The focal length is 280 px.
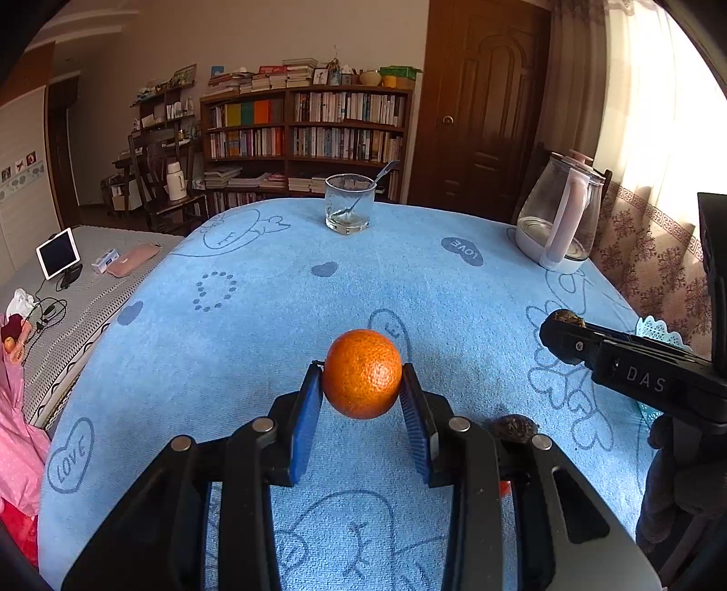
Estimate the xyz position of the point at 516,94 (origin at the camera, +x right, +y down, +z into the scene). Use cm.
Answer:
(106.9, -140.3, 130.3)

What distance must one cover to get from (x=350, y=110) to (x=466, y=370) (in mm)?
1835

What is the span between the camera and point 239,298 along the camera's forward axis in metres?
0.274

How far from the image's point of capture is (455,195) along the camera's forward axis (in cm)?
185.9

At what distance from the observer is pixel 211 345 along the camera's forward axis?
22.3cm

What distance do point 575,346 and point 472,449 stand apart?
119 mm

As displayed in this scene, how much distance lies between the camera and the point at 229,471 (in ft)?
0.172

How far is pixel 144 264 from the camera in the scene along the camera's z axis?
881 millimetres

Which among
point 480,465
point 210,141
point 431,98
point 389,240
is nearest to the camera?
point 480,465

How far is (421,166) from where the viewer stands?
179.8 cm

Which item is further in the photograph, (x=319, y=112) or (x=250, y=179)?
(x=250, y=179)

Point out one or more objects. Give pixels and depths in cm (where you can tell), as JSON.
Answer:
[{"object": "blue tablecloth", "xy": [272, 318], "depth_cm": 25.9}, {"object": "tablet", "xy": [57, 252]}]

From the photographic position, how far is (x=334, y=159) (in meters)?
1.726

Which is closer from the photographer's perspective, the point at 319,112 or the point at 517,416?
the point at 517,416

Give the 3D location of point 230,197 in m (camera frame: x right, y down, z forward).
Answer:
(-1.087, -0.853, 2.037)

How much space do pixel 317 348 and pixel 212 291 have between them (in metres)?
0.138

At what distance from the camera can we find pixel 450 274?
13.64 inches

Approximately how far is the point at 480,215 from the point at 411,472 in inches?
81.55
